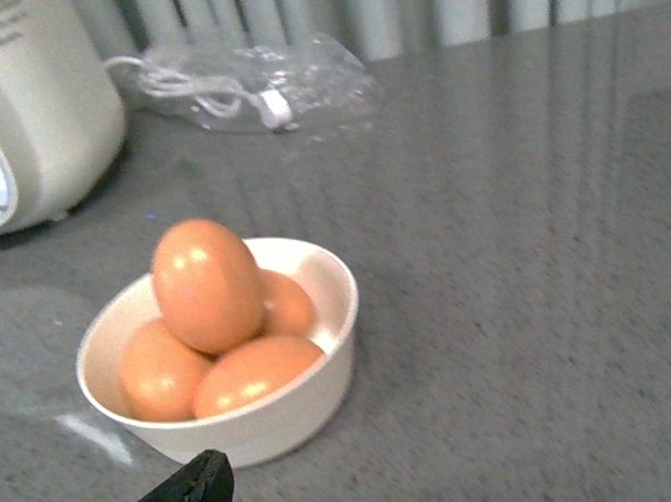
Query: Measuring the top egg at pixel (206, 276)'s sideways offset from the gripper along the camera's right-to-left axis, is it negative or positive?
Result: positive
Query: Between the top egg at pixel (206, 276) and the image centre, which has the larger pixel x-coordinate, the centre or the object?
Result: the centre
